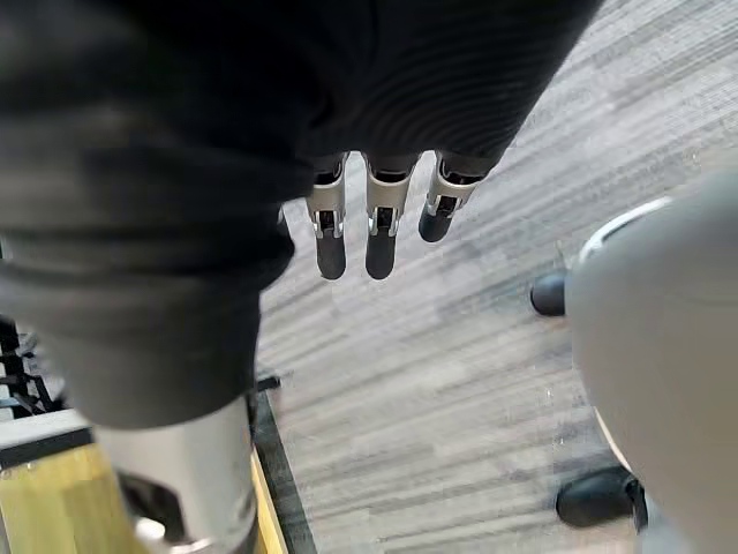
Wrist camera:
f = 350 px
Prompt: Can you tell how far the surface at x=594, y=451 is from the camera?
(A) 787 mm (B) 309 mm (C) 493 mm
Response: (C)

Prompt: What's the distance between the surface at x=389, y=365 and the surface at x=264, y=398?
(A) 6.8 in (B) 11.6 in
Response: (B)

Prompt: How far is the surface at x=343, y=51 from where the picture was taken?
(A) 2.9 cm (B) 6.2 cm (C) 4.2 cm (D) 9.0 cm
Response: (C)

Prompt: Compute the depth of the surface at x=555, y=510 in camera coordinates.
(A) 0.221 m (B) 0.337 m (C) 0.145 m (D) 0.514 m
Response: (D)

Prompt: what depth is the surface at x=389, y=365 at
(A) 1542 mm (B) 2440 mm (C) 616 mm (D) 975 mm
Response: (C)

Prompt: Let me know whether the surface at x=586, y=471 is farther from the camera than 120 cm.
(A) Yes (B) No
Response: (B)

